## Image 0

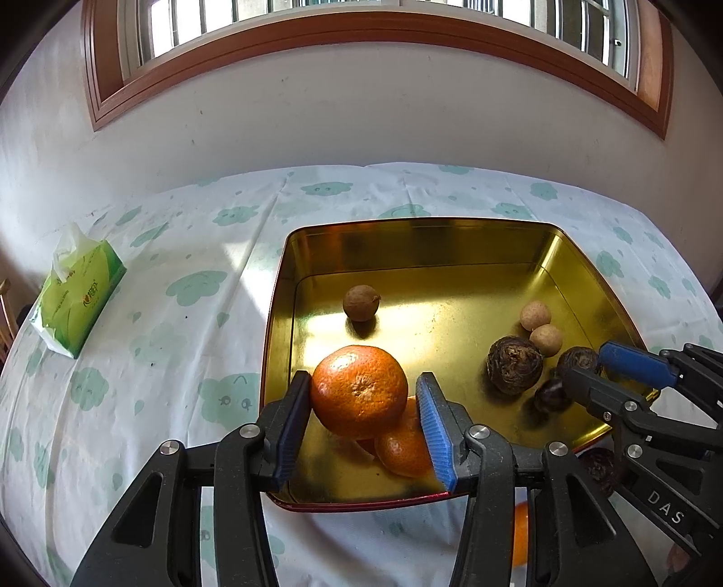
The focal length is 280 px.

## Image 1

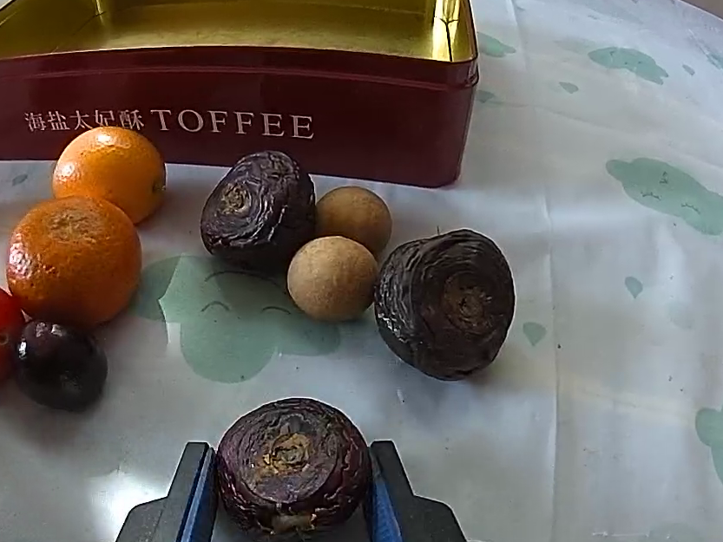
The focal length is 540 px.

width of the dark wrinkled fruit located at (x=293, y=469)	32 millimeters
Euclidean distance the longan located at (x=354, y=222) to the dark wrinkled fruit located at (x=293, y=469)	78 millimeters
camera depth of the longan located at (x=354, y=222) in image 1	154 millimeters
